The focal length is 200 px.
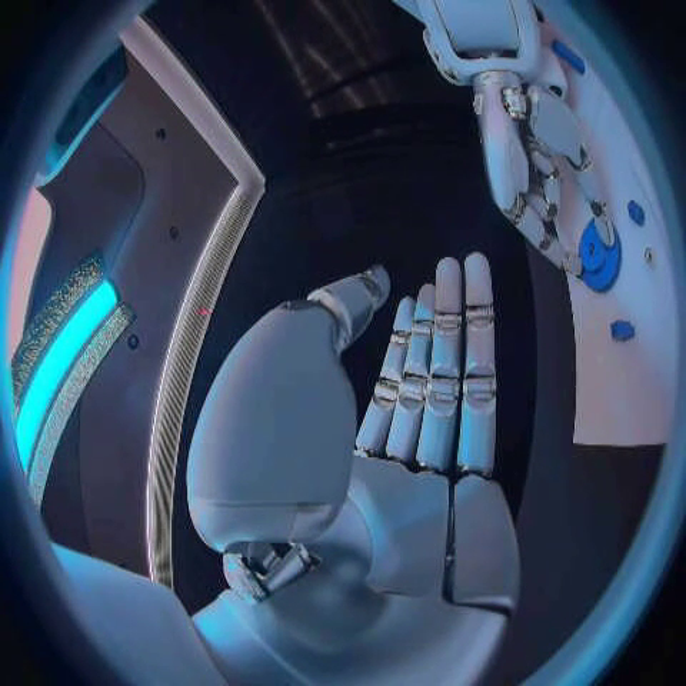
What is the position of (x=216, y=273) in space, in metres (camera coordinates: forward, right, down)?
(1.245, -0.959, -0.414)

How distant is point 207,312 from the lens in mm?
1196

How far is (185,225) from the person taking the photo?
107.2 centimetres

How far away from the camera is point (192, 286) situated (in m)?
1.140

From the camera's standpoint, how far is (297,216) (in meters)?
1.143

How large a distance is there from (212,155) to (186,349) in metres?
1.336

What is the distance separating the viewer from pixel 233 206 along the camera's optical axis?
52.66 inches

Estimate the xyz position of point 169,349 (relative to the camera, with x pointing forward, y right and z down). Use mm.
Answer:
(1026, -1215, 40)

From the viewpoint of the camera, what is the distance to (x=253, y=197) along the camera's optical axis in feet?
4.735

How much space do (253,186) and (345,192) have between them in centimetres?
101.0

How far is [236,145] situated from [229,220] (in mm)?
690

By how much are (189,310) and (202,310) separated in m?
0.098

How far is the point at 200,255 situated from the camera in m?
1.210

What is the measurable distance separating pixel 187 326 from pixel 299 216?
988 millimetres

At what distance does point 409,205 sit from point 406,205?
0.015m

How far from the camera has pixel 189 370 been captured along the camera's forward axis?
1.093 metres

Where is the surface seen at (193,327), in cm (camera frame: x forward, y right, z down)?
(113.1, -106.2, -8.1)

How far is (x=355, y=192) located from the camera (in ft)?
3.334
